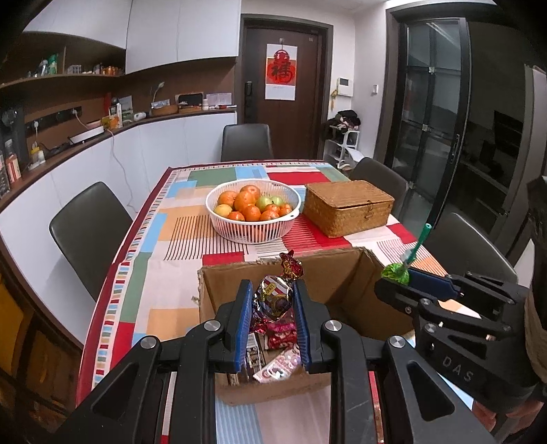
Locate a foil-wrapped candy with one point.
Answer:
[275,298]

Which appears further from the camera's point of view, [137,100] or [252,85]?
[252,85]

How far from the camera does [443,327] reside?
75mm

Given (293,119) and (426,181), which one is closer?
(426,181)

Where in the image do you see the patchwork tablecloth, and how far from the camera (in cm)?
[157,273], 41.6 cm

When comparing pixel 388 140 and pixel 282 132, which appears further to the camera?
pixel 282 132

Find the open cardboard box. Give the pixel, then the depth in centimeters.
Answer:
[347, 277], 31.8 centimeters

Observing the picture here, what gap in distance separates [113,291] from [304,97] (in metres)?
2.45

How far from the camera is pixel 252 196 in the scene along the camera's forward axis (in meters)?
0.61

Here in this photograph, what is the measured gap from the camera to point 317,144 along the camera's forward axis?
2.30 m

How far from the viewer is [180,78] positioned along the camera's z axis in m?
1.57

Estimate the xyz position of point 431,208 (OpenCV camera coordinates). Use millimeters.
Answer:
(1223, -123, 1325)

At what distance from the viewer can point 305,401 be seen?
0.22m

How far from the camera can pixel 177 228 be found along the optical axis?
57.0cm

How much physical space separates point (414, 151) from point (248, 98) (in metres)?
1.71

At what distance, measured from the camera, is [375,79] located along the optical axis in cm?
152.6

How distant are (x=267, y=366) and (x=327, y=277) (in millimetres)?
159

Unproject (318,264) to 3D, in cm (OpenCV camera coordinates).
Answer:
(6.1, 5.8, 28.1)

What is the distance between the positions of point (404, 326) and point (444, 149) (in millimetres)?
1517

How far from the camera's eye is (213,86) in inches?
66.83

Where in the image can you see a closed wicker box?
(347, 208)
